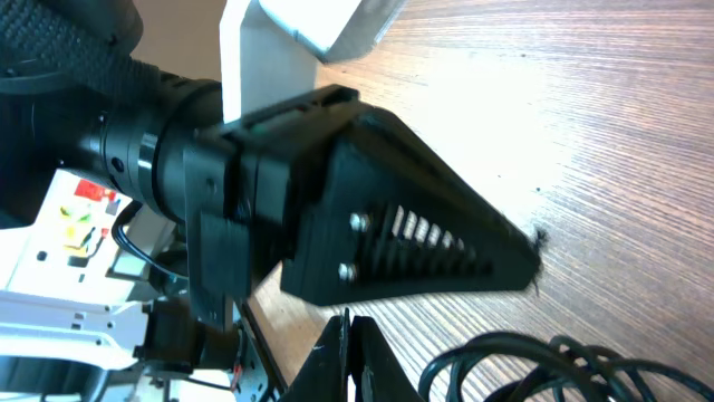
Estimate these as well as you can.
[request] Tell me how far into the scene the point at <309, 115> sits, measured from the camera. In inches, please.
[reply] About 4.5 inches.
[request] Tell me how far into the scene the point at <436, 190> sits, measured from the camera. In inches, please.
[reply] About 4.4 inches.
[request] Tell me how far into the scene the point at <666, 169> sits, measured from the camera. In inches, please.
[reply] About 9.6 inches.
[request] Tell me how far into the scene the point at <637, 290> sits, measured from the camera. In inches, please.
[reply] About 9.2 inches.
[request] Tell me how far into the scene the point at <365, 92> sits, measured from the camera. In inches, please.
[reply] About 20.6 inches.
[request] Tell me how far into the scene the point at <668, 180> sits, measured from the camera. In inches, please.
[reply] About 9.5 inches.
